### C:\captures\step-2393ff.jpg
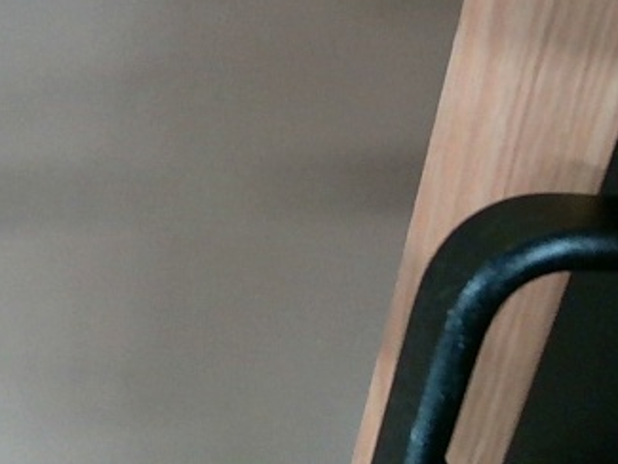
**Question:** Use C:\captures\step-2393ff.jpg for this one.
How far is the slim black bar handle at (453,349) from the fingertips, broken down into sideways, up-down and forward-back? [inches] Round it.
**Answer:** right 2 inches, up 1 inch, back 2 inches

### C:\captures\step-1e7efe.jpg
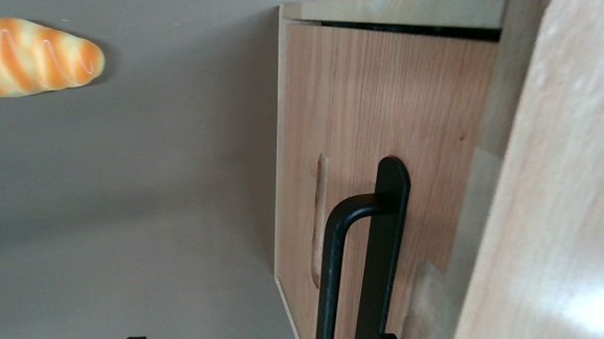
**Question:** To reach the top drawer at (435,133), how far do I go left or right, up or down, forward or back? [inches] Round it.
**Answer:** right 3 inches, up 3 inches, forward 0 inches

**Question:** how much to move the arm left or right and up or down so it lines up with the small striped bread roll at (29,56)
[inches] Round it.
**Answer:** left 8 inches, up 6 inches

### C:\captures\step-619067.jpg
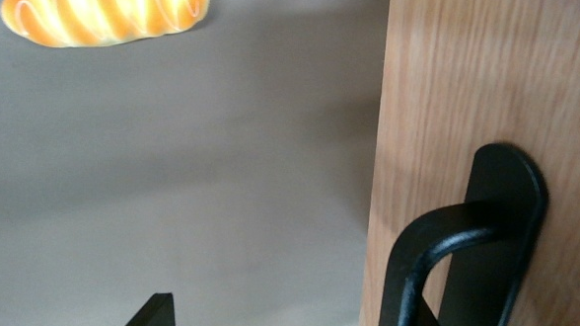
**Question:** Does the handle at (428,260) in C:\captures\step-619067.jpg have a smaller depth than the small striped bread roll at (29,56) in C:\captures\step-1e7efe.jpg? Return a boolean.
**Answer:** true

